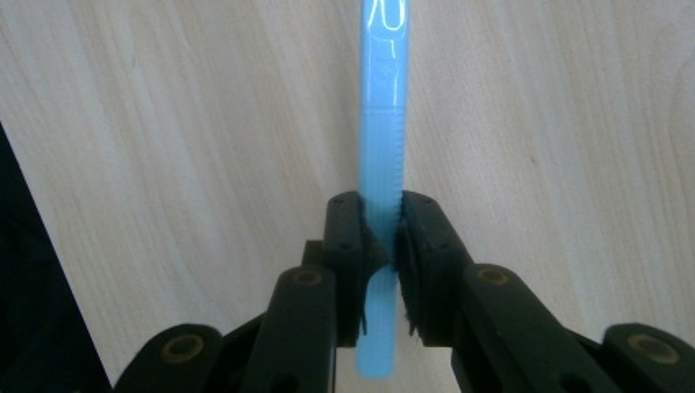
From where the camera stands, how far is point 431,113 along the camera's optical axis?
0.430ft

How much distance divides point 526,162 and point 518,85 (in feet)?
0.093

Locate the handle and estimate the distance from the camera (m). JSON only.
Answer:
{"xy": [381, 123], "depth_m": 0.089}

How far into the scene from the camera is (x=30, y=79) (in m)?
0.134

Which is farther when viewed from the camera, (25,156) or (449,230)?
(25,156)

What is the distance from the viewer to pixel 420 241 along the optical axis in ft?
0.259

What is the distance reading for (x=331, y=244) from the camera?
0.076 meters

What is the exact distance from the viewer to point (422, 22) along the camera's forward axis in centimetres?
12.7

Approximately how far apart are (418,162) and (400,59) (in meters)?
0.055

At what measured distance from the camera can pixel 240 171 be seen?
0.137 m

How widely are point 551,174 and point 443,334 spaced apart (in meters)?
0.087

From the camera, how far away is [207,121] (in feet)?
0.441

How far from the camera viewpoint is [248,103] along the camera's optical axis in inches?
5.24

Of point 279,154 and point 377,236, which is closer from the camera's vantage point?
point 377,236

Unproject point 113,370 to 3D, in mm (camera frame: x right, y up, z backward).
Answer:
(-98, -74, -149)

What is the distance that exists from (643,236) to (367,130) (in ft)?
0.391

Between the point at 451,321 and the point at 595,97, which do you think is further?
the point at 595,97

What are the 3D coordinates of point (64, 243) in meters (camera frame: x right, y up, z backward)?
(-0.114, -0.019, -0.143)
